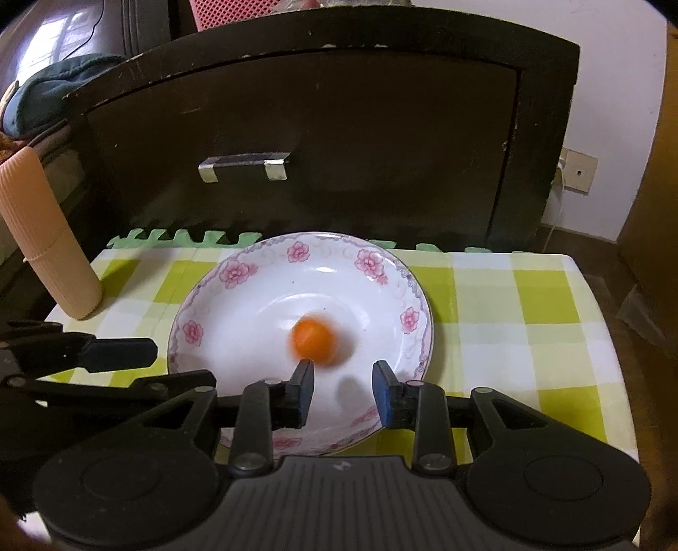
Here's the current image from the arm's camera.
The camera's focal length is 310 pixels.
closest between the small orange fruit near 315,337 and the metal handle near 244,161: The small orange fruit
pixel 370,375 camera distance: 8.0 inches
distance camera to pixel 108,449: 1.9 inches
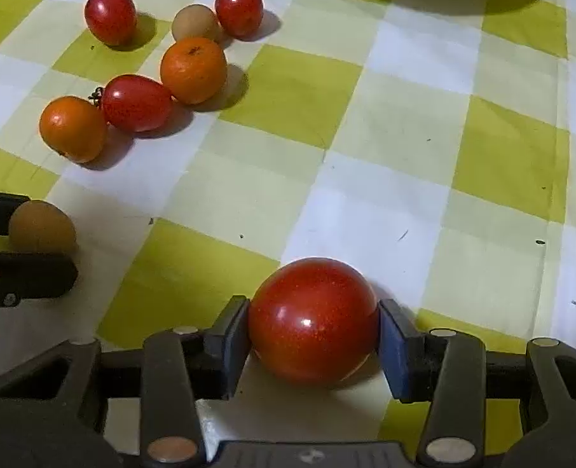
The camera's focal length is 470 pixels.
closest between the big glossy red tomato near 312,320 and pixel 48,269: The big glossy red tomato near 312,320
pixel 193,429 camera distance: 2.6 inches
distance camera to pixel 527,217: 7.4 inches
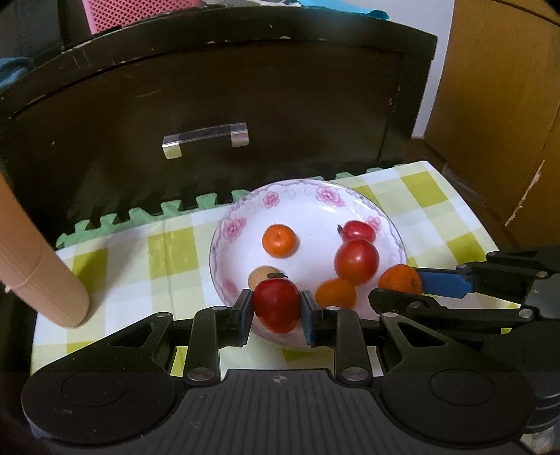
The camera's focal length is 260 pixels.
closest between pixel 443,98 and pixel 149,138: Pixel 149,138
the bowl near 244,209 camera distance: 10.6 inches
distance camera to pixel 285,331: 5.6 inches
